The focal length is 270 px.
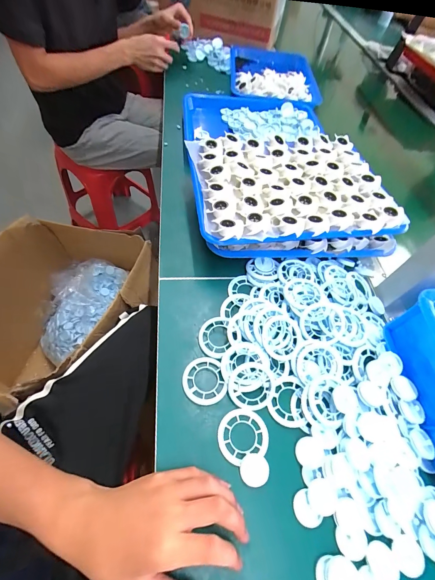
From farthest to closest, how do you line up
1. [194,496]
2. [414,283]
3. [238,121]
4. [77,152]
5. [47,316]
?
[47,316] → [77,152] → [238,121] → [414,283] → [194,496]

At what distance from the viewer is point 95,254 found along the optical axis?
3.147 feet

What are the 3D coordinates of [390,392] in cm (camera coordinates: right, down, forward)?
(21.8, 12.8, 34.5)

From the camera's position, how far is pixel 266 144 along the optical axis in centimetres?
50.9

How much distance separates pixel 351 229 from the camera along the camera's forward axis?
414 mm

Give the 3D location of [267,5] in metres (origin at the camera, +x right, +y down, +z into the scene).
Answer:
(0.142, -0.812, 0.785)

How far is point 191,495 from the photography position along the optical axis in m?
0.263

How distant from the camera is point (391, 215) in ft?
1.411

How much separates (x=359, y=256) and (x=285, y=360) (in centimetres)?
23.6

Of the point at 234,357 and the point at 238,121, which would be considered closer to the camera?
the point at 234,357

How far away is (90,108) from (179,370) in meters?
0.787

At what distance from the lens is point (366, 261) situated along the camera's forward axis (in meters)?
0.477

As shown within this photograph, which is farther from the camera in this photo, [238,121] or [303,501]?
[238,121]

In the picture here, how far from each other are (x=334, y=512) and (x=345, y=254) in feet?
1.116

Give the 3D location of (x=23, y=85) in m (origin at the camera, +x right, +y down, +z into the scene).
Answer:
(-1.084, -1.140, 1.534)

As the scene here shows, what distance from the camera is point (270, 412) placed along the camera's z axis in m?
0.335

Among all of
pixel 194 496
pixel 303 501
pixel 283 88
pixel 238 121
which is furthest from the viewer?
pixel 283 88

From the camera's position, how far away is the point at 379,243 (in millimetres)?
456

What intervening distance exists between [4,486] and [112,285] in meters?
0.779

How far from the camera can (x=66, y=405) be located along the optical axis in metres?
0.492

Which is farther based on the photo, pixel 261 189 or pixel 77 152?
pixel 77 152

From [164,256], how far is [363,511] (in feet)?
1.330

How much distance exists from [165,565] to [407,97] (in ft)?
4.301
